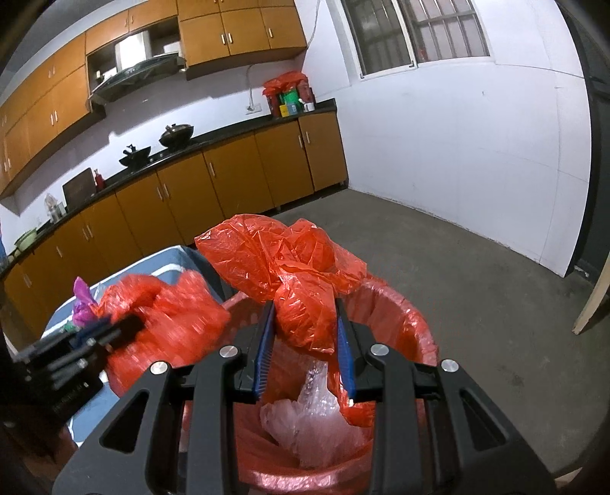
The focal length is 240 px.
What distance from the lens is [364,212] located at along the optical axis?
5.396 feet

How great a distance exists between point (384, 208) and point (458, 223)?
56.4 centimetres

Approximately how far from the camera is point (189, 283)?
0.524ft

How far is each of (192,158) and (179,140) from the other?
28.9 cm

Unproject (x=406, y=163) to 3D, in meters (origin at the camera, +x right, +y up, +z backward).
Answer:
(0.683, 0.574, -1.408)

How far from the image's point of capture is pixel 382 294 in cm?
26.8

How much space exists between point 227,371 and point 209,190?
177.1 cm

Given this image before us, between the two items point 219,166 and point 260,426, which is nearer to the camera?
point 260,426

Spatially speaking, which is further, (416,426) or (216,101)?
(216,101)

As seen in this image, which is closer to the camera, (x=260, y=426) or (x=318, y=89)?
(x=260, y=426)

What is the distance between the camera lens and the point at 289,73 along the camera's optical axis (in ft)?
6.113

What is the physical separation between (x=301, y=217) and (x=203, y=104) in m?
1.459

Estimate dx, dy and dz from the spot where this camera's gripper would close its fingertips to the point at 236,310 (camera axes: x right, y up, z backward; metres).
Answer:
(-0.096, -0.049, -0.179)

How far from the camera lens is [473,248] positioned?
100.7 centimetres

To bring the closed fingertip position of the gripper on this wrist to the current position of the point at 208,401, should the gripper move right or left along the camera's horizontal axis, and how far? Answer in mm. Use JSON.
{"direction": "left", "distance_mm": 27}

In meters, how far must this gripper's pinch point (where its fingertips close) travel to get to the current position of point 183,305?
0.085

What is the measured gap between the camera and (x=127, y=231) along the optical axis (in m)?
1.416

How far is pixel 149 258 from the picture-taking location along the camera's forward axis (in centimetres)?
53.7

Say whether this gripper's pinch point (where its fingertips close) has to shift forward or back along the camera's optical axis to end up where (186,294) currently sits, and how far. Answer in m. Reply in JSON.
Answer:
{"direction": "forward", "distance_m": 0.021}

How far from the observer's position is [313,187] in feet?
6.560

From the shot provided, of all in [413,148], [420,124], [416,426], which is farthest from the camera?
[413,148]

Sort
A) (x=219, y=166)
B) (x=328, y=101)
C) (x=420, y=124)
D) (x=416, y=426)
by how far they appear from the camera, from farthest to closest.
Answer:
(x=328, y=101) > (x=219, y=166) > (x=420, y=124) > (x=416, y=426)

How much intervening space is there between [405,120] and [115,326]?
5.277ft

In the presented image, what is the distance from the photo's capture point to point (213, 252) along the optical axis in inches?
4.97

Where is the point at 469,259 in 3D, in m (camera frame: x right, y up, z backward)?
(0.803, -0.056, -0.949)

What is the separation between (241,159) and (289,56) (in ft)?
4.357

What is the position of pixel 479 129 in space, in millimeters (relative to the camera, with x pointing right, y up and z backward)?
(868, 592, -817)
